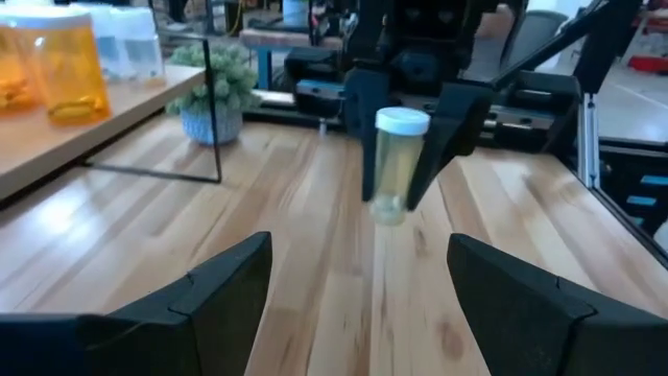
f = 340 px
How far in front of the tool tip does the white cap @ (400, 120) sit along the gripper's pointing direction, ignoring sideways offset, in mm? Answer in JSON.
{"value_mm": 68}

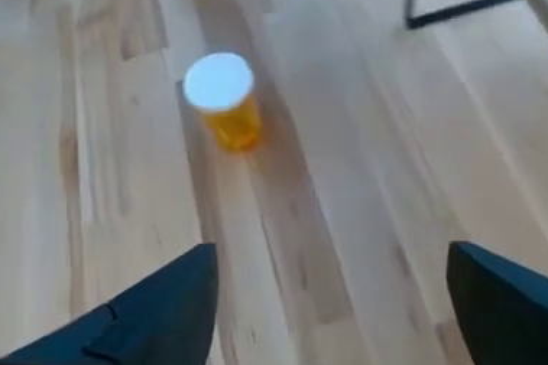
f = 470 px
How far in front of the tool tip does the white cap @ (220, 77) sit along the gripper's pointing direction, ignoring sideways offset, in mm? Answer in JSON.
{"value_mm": 221}

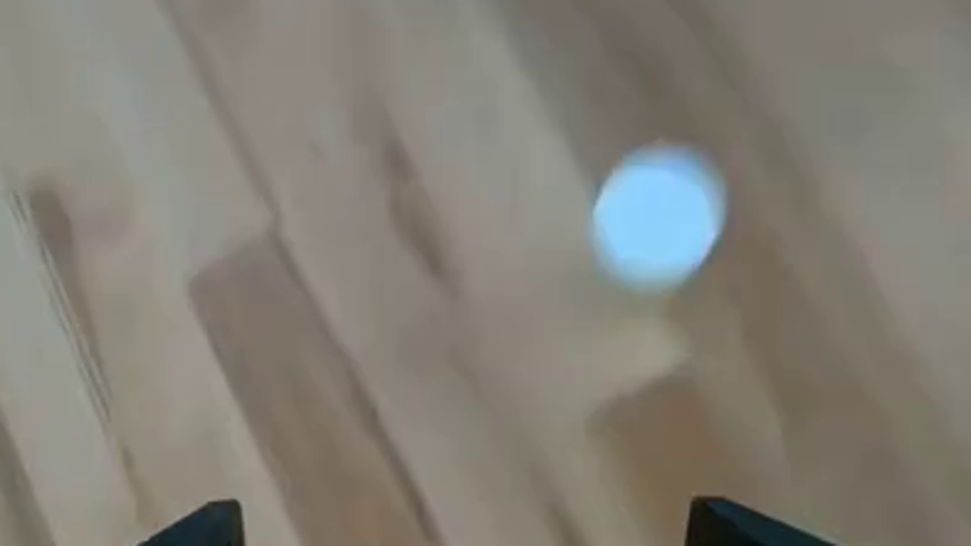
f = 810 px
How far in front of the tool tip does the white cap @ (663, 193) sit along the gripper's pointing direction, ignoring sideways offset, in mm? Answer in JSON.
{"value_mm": 82}

